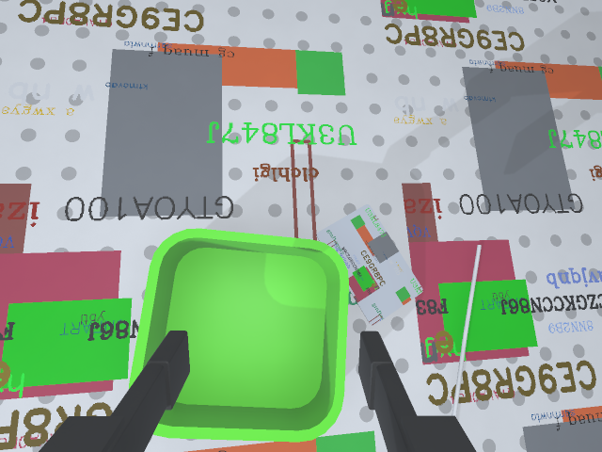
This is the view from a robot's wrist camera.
The depth of the tray at pixel (249,334) is 250 mm.
The depth of point (571,69) is 351 mm.
The depth of the card at pixel (372,264) is 277 mm.
The depth of point (408,204) is 294 mm.
